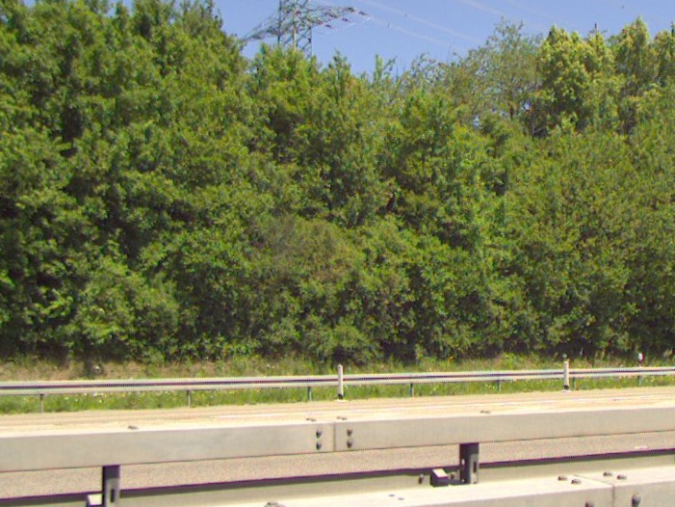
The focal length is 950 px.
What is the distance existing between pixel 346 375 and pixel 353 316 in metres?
5.88

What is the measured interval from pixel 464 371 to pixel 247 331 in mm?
7679

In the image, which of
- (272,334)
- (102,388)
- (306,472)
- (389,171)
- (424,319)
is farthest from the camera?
(389,171)

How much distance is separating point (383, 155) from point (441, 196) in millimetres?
5236

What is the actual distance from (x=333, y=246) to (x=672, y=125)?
1919 cm

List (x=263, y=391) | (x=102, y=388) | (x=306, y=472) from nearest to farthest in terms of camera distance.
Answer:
(x=306, y=472)
(x=102, y=388)
(x=263, y=391)

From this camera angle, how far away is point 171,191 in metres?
32.2

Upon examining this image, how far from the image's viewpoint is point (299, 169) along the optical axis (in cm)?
3732

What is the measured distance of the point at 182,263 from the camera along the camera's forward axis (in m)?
32.6

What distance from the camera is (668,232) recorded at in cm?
4284

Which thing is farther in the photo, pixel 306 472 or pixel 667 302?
pixel 667 302

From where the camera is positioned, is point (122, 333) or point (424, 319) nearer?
point (122, 333)

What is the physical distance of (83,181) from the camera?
29819mm

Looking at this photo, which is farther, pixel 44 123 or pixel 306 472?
pixel 44 123

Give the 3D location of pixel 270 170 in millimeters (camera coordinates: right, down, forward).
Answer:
(-2538, -3051, 37108)

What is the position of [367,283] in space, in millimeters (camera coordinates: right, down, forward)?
(1149, 1083, 34969)

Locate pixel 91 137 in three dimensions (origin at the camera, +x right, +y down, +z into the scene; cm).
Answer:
(-752, -339, 3003)

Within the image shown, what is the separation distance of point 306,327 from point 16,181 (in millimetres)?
11260

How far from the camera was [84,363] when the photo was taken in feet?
96.0

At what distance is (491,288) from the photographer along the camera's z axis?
39.4 metres

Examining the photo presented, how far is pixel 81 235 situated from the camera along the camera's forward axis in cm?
2935

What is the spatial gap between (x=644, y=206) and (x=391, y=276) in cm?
1418

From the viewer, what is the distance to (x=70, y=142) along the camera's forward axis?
30921mm
